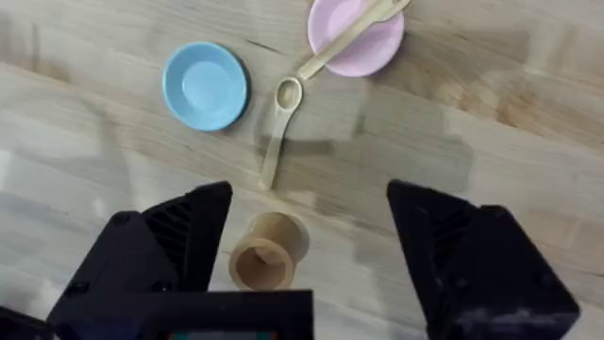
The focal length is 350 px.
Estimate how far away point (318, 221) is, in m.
0.344
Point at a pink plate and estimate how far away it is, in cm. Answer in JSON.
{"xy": [370, 52], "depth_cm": 29.3}
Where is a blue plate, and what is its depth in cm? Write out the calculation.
Location: (204, 75)
Opposite edges: (205, 42), (205, 130)
Size in pixels = 130 - 42 = 88 px
Actual size ≈ 7.8 cm
Distance = focal length × actual size / size in pixels = 350 × 7.8 / 88 = 31.0 cm
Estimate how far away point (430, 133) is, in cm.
31.2
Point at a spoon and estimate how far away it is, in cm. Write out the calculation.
Location: (290, 91)
Opposite edges: (260, 177), (295, 77)
Size in pixels = √((295 - 260)² + (177 - 77)²) = 106 px
Actual size ≈ 10.0 cm
Distance = focal length × actual size / size in pixels = 350 × 10.0 / 106 = 33.0 cm
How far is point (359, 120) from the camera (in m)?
0.316
